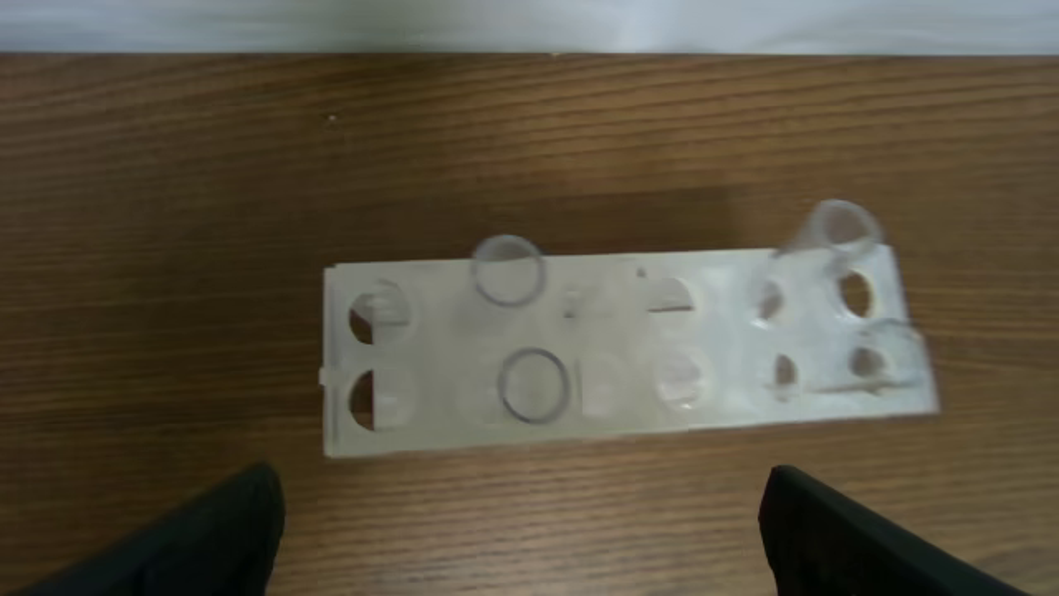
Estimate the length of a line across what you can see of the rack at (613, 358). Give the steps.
Physical size ≈ 18.3 cm
Edges: (323, 349), (906, 304)
Apparent size = √((906 − 323)² + (349 − 304)²) = 585 px
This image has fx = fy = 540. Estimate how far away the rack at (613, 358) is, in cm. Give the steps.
Distance from the camera = focal length × physical size ÷ apparent size = 540 × 18.3 ÷ 585 = 16.9 cm
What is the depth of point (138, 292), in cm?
23.5
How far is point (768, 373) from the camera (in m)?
0.16
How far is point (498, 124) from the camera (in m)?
0.27
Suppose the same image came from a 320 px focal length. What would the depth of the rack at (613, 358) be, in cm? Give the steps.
Distance from the camera = focal length × physical size ÷ apparent size = 320 × 18.3 ÷ 585 = 10.0 cm
